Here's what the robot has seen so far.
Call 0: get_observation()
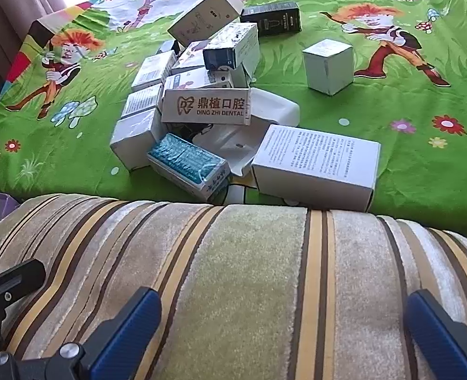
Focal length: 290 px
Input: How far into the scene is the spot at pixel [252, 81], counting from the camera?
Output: Roughly 31.4 centimetres from the viewpoint.
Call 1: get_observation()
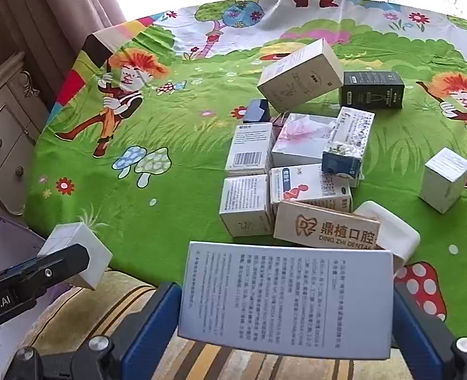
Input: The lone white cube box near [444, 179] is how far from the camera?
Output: The camera is 20.2 centimetres from the lone white cube box near [444, 179].
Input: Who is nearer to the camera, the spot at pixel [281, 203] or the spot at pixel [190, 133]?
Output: The spot at pixel [281, 203].
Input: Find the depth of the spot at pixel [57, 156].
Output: Estimated at 41.6 centimetres.
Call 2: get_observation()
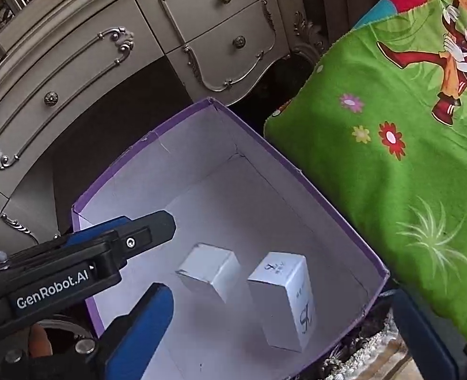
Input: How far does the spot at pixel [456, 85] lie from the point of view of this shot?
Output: Around 24.7 centimetres.
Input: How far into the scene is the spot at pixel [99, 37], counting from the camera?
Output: It's 43.1 centimetres away.
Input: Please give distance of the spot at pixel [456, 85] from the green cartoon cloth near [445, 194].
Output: My estimate is 15.7 centimetres.
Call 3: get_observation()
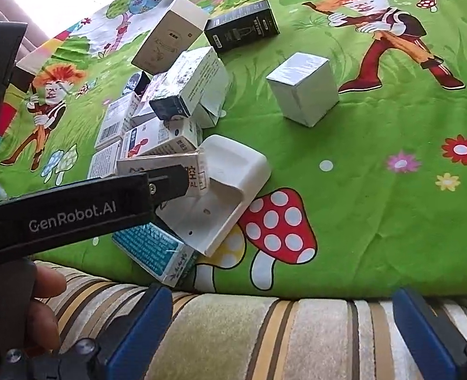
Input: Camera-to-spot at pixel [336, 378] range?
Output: It's about 10.0 centimetres away.
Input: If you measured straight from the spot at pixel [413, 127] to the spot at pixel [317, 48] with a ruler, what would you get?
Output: Close to 14.5 centimetres.
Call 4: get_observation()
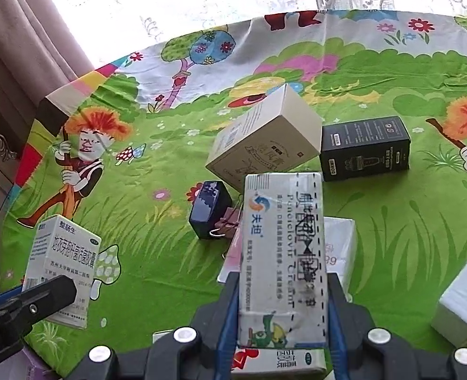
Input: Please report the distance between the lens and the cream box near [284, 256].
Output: Maybe 10.3 centimetres.
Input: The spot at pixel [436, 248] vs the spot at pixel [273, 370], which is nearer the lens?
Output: The nearer one is the spot at pixel [273, 370].
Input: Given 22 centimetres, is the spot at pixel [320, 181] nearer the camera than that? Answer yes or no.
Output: Yes.
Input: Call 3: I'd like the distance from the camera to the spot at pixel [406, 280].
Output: I'd estimate 14.5 centimetres.
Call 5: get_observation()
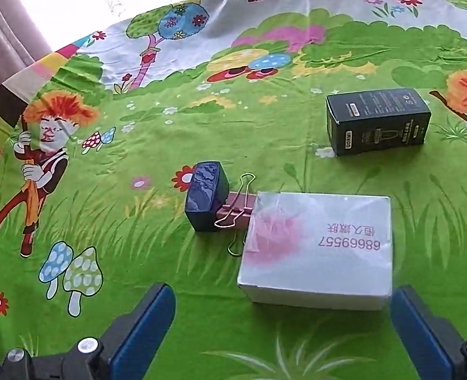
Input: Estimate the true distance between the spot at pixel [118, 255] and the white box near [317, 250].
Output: Somewhere around 17.6 centimetres.
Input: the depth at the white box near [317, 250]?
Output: Maybe 15.7 centimetres.
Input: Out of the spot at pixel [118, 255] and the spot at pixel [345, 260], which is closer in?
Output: Going with the spot at pixel [345, 260].
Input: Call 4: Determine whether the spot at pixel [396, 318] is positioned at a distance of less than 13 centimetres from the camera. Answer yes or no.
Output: No.
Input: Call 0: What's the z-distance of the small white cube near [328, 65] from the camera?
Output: Somewhere near 24.4 centimetres.
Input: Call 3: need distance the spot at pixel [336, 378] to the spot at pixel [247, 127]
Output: Approximately 21.0 centimetres.
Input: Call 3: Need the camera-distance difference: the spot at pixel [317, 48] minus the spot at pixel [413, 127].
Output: by 8.8 centimetres
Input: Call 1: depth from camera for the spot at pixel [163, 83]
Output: Around 52.8 centimetres.
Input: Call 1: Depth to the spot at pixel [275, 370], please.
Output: About 15.4 centimetres from the camera.
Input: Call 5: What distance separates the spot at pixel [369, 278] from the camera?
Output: It's 13.8 centimetres away.
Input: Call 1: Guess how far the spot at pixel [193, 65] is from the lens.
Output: I'd say 54.9 centimetres.
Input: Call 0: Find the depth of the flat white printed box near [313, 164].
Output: Estimated at 18.5 centimetres.
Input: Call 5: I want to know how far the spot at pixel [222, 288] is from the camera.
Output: Depth: 19.9 centimetres.
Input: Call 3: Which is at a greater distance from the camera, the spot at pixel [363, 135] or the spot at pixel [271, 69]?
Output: My answer is the spot at pixel [271, 69].
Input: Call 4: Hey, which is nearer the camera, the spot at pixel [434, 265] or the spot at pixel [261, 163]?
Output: The spot at pixel [434, 265] is the nearer one.
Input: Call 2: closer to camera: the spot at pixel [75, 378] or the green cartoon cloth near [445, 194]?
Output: It's the spot at pixel [75, 378].
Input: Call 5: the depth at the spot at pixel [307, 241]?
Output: 16.2 centimetres from the camera.
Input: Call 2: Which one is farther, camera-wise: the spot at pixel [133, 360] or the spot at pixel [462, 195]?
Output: Looks like the spot at pixel [462, 195].
